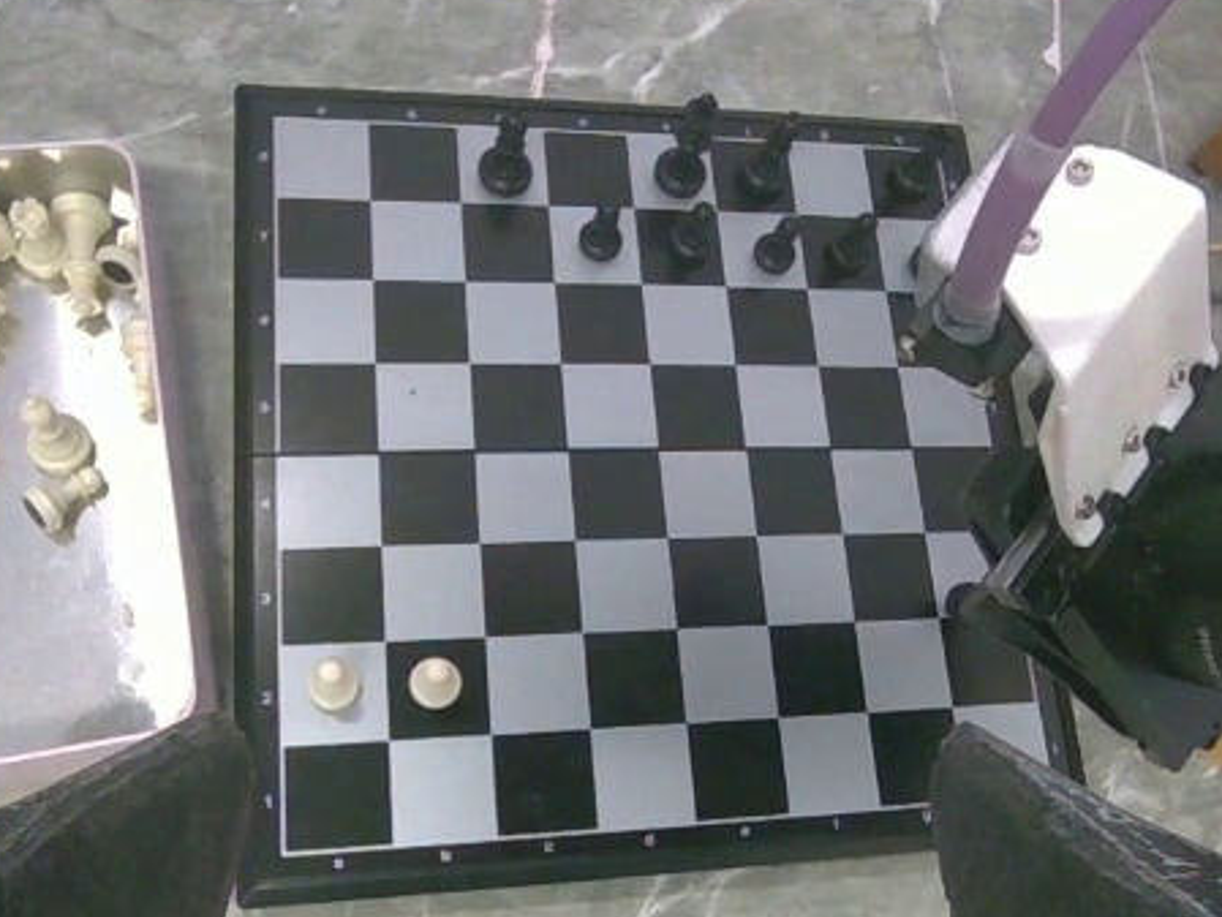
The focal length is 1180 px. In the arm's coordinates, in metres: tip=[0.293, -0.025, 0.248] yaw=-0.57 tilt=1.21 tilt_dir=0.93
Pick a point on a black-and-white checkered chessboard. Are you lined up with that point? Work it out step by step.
Black-and-white checkered chessboard: at (600, 482)
Where the gripper would land, going straight down: (463, 876)
Error right in the picture ≈ 0.038 m
Error up in the picture ≈ 0.131 m
Picture right, in the arm's axes = (cos(yaw), sin(yaw)) = (cos(-0.57), sin(-0.57)) = (0.842, -0.540)
Picture up, in the arm's axes = (-sin(yaw), cos(yaw)) = (0.540, 0.842)
Move = error right × picture right + error up × picture up = 0.038 × (0.842, -0.540) + 0.131 × (0.540, 0.842) = (0.103, 0.090) m
Goal = tip + move = (0.293, -0.025) + (0.103, 0.090) = (0.396, 0.065) m
Distance to move = √(0.103² + 0.090²) = 0.137 m
Lined up (within 0.02 m)? 0.137 ≥ 0.02, so no
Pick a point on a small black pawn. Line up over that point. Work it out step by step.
Small black pawn: at (600, 235)
Where the gripper would land, going straight down: (463, 876)
Error right in the picture ≈ 0.034 m
Error up in the picture ≈ 0.224 m
Picture right, in the arm's axes = (cos(yaw), sin(yaw)) = (cos(-0.57), sin(-0.57)) = (0.842, -0.540)
Picture up, in the arm's axes = (-sin(yaw), cos(yaw)) = (0.540, 0.842)
Move = error right × picture right + error up × picture up = 0.034 × (0.842, -0.540) + 0.224 × (0.540, 0.842) = (0.150, 0.170) m
Goal = tip + move = (0.293, -0.025) + (0.150, 0.170) = (0.443, 0.145) m
Distance to move = √(0.150² + 0.170²) = 0.227 m
Lined up before moving (within 0.02 m)? 0.227 ≥ 0.02, so no
